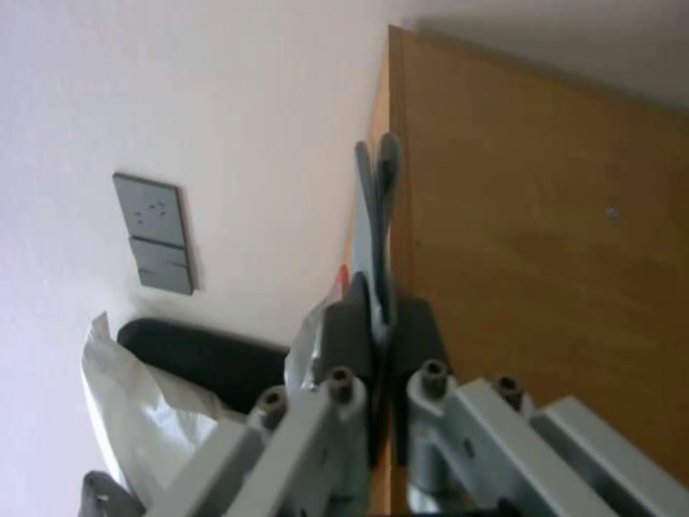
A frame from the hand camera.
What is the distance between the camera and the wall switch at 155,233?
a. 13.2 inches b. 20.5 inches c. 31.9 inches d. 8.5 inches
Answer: b. 20.5 inches
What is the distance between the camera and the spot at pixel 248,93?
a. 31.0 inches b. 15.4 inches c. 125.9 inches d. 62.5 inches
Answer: b. 15.4 inches
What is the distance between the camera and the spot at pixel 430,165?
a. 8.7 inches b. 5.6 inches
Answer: a. 8.7 inches
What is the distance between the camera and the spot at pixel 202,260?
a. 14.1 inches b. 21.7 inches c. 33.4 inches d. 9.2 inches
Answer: b. 21.7 inches
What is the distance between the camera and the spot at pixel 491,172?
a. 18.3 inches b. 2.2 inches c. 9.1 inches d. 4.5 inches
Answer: c. 9.1 inches
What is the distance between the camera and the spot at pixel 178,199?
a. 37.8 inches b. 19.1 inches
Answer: b. 19.1 inches
